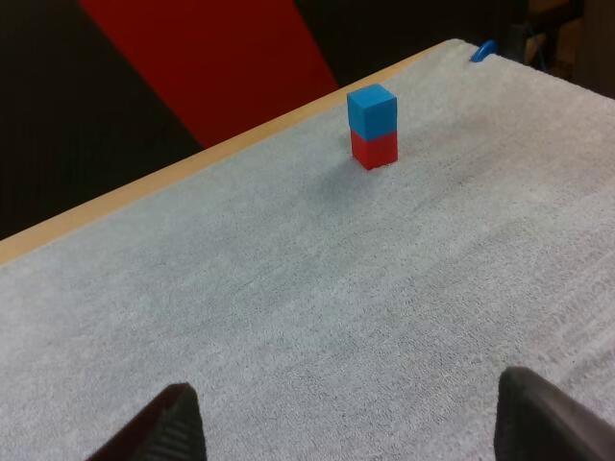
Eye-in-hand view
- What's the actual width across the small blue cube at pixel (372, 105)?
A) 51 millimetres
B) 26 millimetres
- A
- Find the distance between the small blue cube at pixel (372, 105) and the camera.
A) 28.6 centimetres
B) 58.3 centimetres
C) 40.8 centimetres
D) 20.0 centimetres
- B
